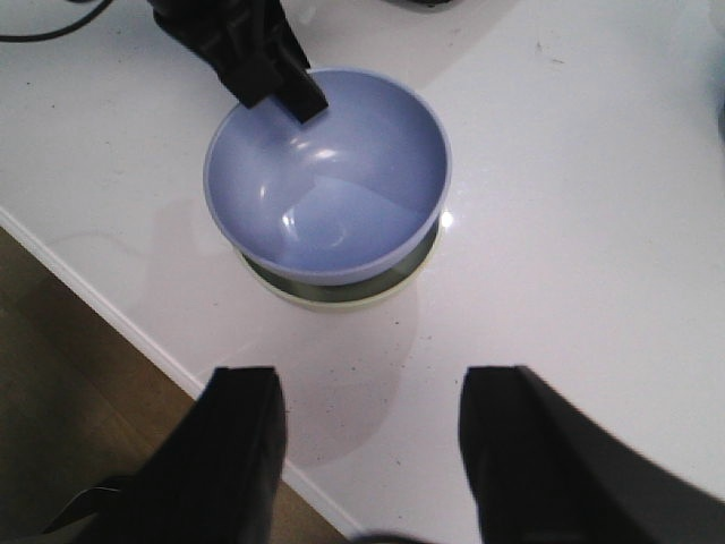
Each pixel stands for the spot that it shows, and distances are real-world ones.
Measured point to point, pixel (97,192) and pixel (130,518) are thirty-nine centimetres apart.
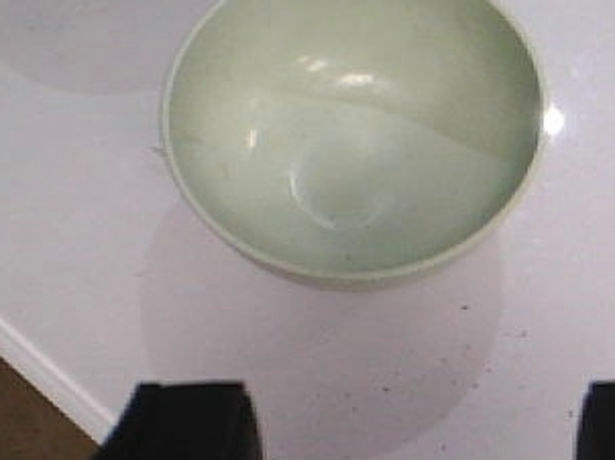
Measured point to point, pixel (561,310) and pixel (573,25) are thirteen centimetres apart.
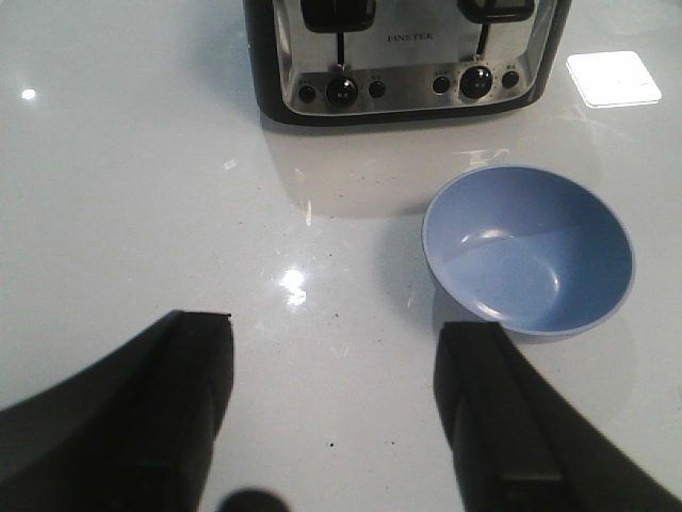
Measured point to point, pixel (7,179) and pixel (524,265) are forty-four centimetres apart.
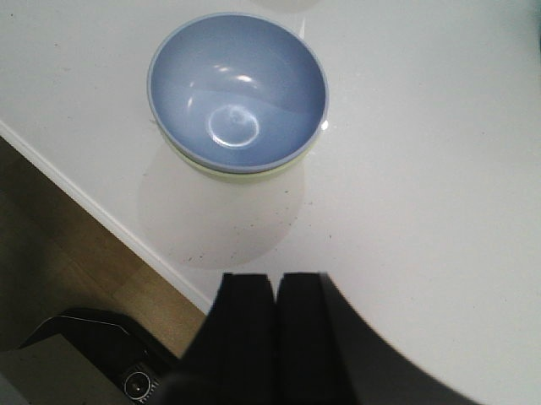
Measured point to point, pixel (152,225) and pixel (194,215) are three centimetres apart.
